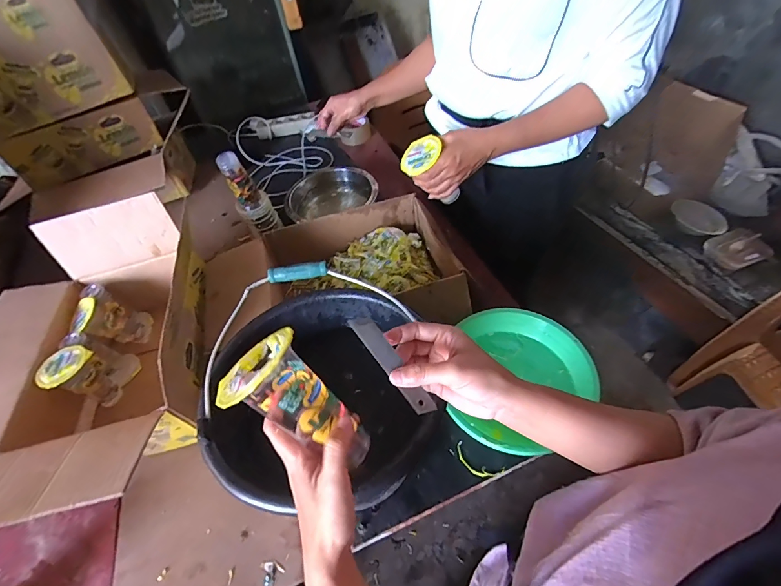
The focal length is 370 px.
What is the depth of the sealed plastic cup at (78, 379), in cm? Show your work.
Edges: (36, 370), (122, 394)
True span ≈ 15.2 cm
Apparent span = √((122 - 36)² + (394 - 370)²) = 89 px
Distance from the camera = focal length × true span / apparent span = 370 × 15.2 / 89 = 63.2 cm
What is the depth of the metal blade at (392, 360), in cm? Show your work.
Edges: (357, 318), (430, 412)
True span ≈ 9.9 cm
Apparent span = √((430 - 357)² + (412 - 318)²) = 119 px
Distance from the camera = focal length × true span / apparent span = 370 × 9.9 / 119 = 30.8 cm
